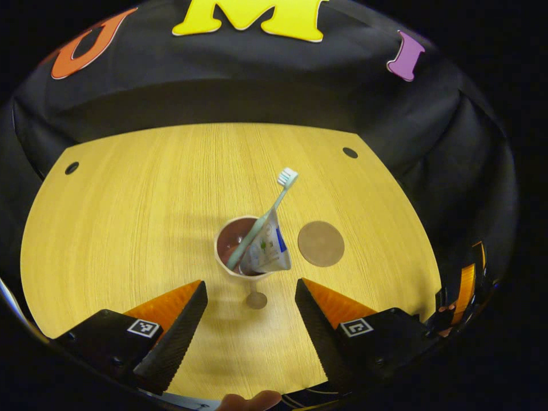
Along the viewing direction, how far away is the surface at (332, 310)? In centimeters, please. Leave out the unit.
9.4
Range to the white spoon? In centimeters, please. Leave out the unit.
Not visible.
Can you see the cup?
Yes.
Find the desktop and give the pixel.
(130, 194)
